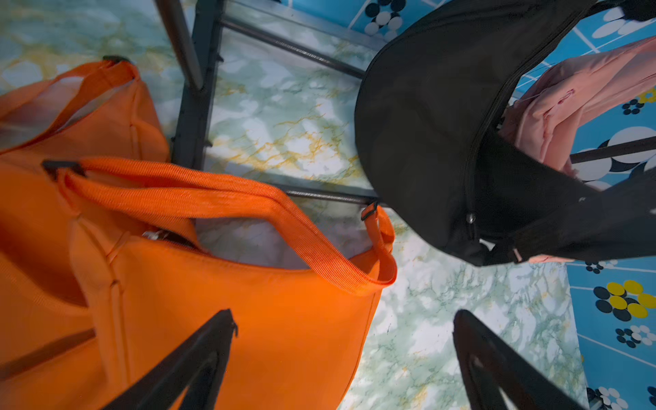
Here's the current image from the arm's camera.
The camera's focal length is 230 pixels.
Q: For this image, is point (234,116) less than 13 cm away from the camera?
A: No
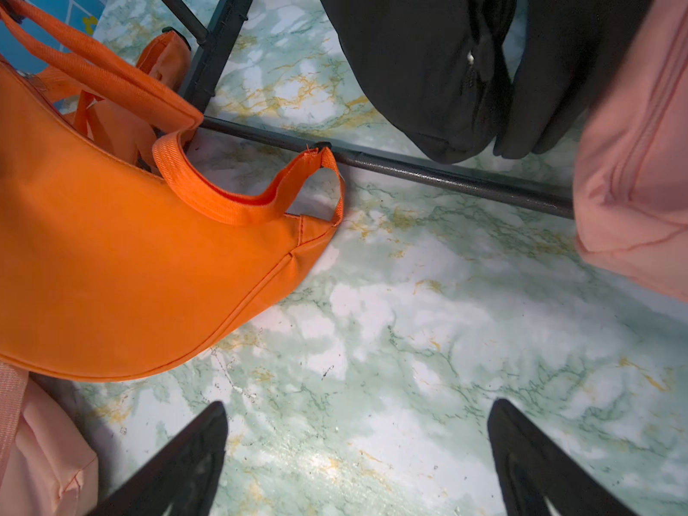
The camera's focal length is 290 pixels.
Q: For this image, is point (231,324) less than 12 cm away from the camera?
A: No
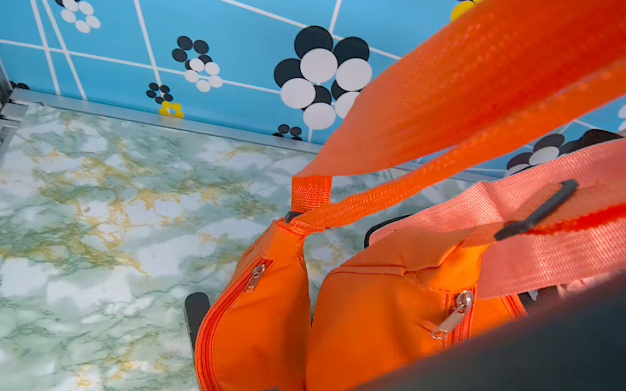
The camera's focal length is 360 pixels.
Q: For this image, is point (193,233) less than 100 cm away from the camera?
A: Yes
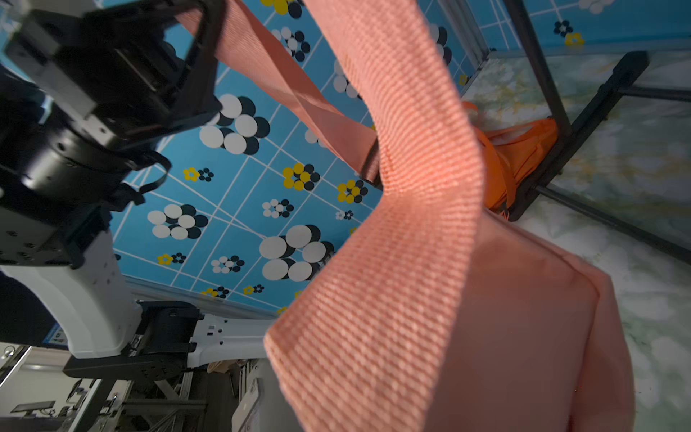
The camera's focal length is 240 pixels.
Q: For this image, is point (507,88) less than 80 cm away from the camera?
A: Yes
